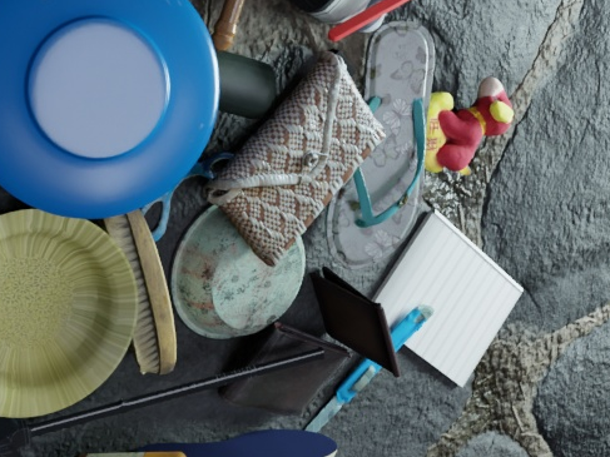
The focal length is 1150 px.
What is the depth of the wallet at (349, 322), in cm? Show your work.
Opposite edges: (310, 273), (397, 377)
Real size across the view ≈ 14.1 cm
Apparent size = √((397 - 310)² + (377 - 273)²) = 136 px
Distance from the camera = focal length · real size / apparent size = 1150 · 14.1 / 136 = 119.2 cm
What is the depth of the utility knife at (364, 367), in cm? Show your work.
Opposite edges: (426, 305), (308, 431)
Real size across the view ≈ 19.4 cm
Apparent size = √((426 - 308)² + (431 - 305)²) = 173 px
Distance from the camera = focal length · real size / apparent size = 1150 · 19.4 / 173 = 129.0 cm
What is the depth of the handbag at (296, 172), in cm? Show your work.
Opposite edges: (358, 89), (236, 229)
Real size across the view ≈ 17.6 cm
Apparent size = √((358 - 236)² + (229 - 89)²) = 186 px
Distance from the camera = focal length · real size / apparent size = 1150 · 17.6 / 186 = 108.8 cm
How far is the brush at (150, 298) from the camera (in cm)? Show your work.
Opposite edges: (126, 213), (165, 374)
Real size across the view ≈ 15.2 cm
Apparent size = √((165 - 126)² + (374 - 213)²) = 166 px
Distance from the camera = focal length · real size / apparent size = 1150 · 15.2 / 166 = 105.3 cm
